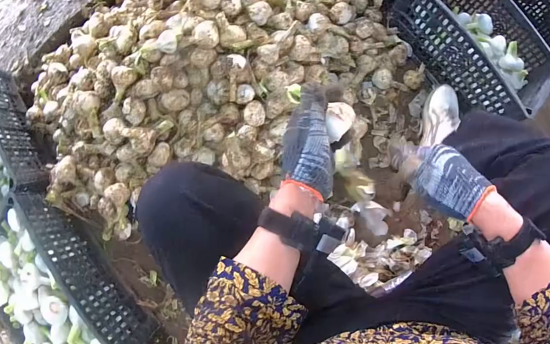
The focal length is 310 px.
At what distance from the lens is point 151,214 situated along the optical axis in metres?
0.336

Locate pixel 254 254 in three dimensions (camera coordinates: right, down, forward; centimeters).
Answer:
(-2.1, 8.6, 30.8)

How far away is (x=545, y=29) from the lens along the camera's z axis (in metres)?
0.716

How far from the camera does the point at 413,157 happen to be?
291 millimetres

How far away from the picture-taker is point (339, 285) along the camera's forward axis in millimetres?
420

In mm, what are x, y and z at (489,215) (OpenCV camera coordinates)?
(208, 42, 241)

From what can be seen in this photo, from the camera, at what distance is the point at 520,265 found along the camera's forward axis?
22.4 centimetres

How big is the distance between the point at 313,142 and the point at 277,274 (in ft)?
0.469

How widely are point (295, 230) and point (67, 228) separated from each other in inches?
24.54

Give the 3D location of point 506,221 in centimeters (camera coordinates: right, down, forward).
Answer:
(22.5, 4.7, 23.1)

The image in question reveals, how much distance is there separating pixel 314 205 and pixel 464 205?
0.528ft

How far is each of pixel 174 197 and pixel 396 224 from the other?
1.859ft

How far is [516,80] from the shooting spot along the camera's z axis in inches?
25.08

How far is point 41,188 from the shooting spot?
0.595 metres

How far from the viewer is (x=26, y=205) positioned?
0.497m

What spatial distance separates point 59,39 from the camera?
688mm
